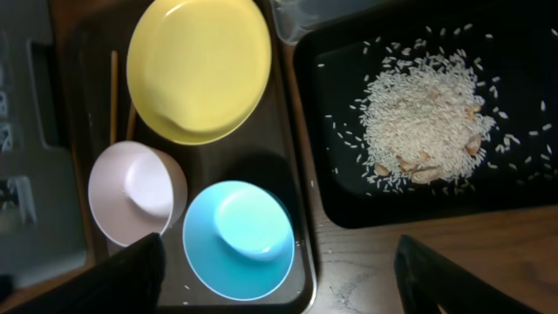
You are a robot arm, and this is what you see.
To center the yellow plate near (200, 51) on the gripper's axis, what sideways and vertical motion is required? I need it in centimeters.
To center the yellow plate near (200, 51) on the tool axis, the gripper moves 9.2 centimeters left and 4.4 centimeters up.
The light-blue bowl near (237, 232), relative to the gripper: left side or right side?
Left, I think.
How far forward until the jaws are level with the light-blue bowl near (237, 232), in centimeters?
Around 19.0 centimeters forward.
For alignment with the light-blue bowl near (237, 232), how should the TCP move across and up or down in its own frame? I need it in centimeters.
The gripper should go 4.6 centimeters left and 14.6 centimeters down.
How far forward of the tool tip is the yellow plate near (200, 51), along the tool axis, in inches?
Estimated 11.2 inches.
